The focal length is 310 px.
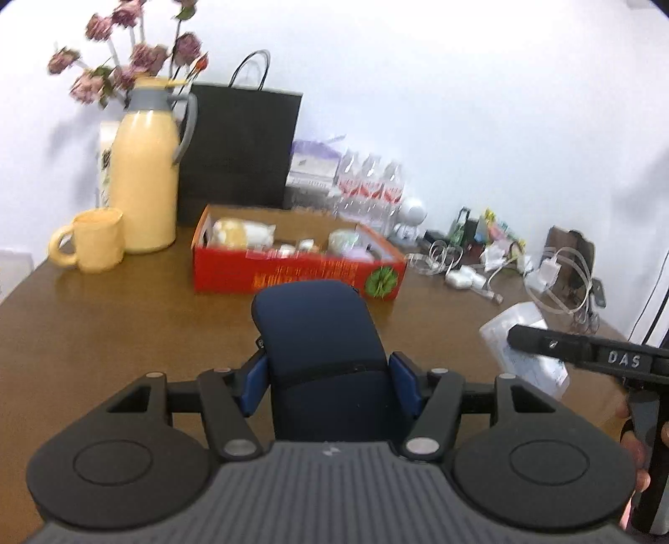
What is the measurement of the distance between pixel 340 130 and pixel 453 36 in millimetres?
460

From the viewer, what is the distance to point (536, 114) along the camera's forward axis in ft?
2.617

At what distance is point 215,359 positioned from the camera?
0.996 ft

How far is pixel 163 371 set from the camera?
268mm

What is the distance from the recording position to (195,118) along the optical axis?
428mm

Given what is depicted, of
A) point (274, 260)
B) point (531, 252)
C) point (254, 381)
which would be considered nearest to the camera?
point (254, 381)

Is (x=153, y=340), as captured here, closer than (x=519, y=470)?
No

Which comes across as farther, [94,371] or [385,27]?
[385,27]

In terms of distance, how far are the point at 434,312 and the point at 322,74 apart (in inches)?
23.61

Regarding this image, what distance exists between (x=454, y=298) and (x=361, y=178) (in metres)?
0.381

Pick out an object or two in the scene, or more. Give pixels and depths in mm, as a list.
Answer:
- black paper bag (241, 147): 589 mm
- red cardboard box (293, 272): 428 mm
- yellow jug (146, 184): 433 mm
- yellow mug (94, 245): 371 mm
- dark blue zip case (320, 335): 132 mm

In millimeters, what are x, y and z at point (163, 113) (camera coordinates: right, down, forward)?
(-284, -279, 412)

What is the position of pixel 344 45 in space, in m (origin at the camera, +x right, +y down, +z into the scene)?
(0.027, -0.576, 0.611)

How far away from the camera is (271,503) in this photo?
0.142 ft

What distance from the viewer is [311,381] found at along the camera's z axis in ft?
0.402

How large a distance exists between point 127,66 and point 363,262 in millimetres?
604

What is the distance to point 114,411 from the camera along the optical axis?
0.067 metres

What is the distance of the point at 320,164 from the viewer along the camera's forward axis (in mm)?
604
